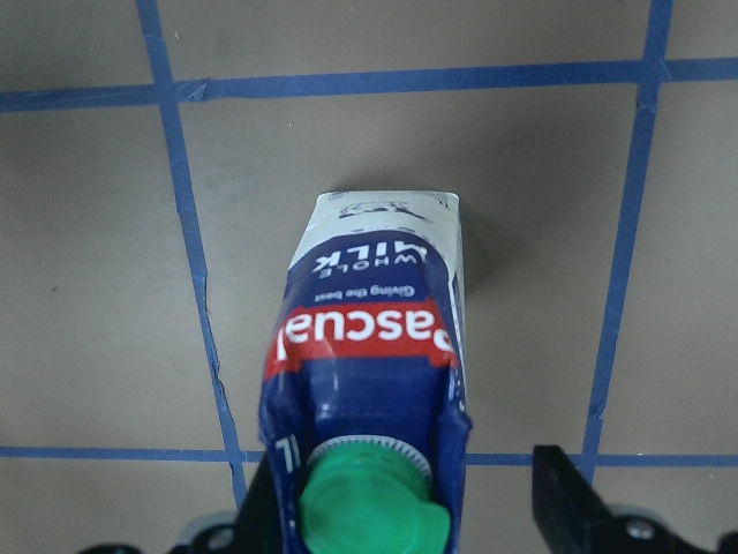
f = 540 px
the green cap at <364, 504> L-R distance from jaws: left: 0.5 in
